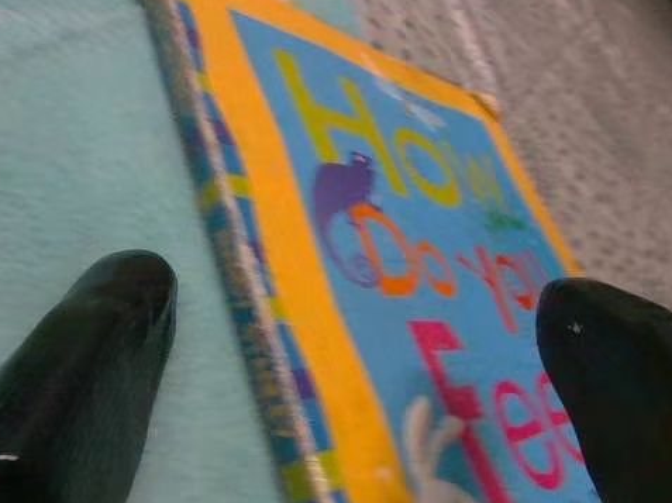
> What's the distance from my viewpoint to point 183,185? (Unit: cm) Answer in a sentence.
Seen from the camera, point 183,185 lies at a depth of 11.5 cm.
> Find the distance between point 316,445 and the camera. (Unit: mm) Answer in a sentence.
From the viewpoint of this photo, point 316,445 is 92 mm away.
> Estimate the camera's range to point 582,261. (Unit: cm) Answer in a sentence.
The camera is separated from point 582,261 by 23.8 cm.
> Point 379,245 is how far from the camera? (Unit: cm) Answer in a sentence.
Measured from the camera, point 379,245 is 13.6 cm away.
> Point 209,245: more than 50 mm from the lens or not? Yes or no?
Yes.
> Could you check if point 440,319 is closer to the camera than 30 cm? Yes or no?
Yes.
